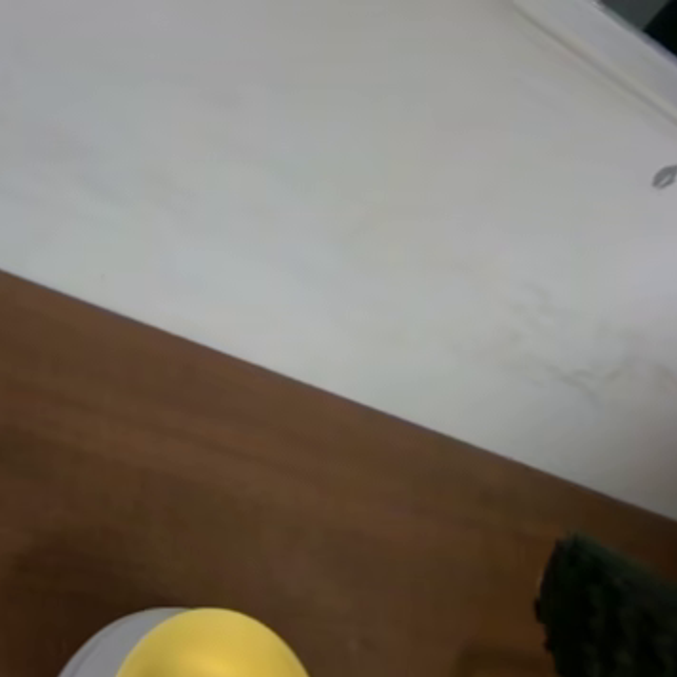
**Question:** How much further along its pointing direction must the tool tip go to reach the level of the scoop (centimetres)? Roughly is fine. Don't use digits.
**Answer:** sixteen centimetres

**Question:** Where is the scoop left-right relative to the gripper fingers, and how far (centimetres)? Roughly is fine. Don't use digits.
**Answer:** three centimetres to the left

